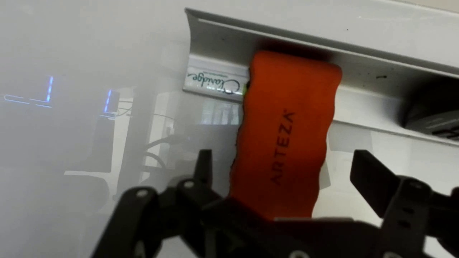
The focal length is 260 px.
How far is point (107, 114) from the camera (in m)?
0.197
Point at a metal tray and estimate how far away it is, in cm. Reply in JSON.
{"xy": [222, 44], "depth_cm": 16.2}
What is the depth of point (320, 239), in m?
0.086
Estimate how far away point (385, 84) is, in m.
0.185
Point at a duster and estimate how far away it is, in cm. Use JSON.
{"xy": [287, 108], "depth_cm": 14.8}
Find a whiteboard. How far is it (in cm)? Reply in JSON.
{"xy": [54, 150], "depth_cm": 19.5}
